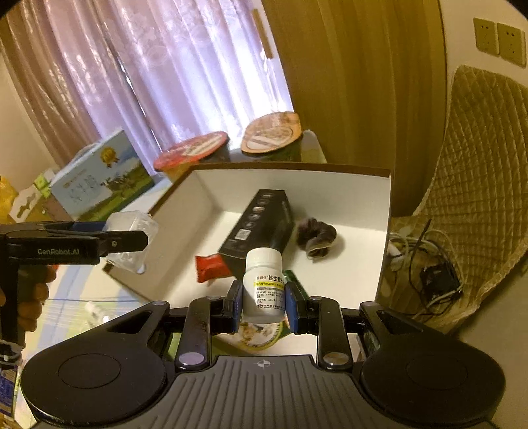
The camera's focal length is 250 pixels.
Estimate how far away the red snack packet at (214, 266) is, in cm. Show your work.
Physical span ~ 3.9 cm
Endpoints: (213, 254), (215, 279)
Span in pixels = sqrt((215 - 213)**2 + (279 - 254)**2) = 25 px
Depth = focal length * physical span / span in pixels = 250 * 3.9 / 25 = 39.0 cm
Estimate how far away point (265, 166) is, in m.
0.352
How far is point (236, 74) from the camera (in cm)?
116.5
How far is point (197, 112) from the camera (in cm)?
135.3
